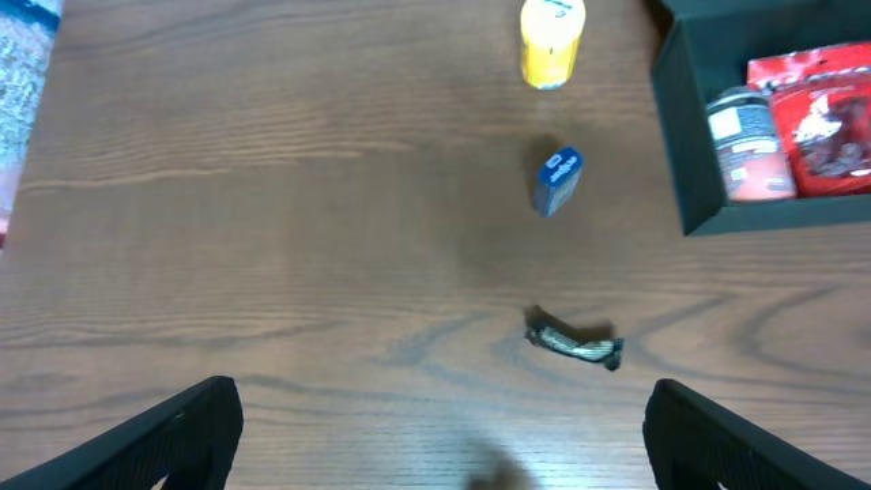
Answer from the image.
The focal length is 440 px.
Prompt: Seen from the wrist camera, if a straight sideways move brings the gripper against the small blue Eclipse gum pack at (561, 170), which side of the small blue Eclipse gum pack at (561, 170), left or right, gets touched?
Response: left

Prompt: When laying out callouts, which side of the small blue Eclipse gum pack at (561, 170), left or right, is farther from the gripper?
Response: right

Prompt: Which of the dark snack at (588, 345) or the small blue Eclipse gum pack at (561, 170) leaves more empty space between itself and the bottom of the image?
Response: the small blue Eclipse gum pack

